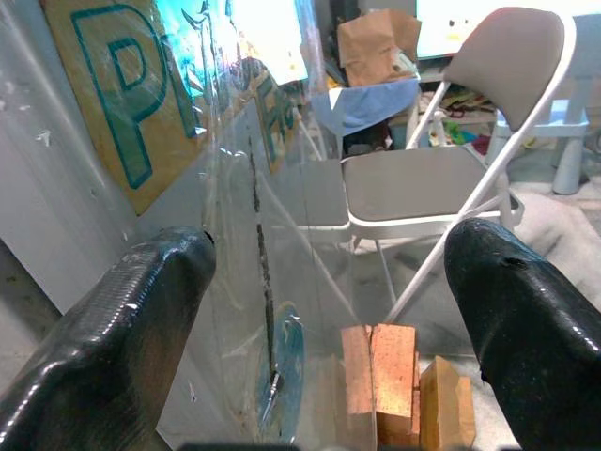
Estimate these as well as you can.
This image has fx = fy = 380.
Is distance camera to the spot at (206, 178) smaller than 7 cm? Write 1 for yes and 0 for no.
0
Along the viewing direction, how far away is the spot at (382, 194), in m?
0.856 m
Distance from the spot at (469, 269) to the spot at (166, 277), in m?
0.066 m
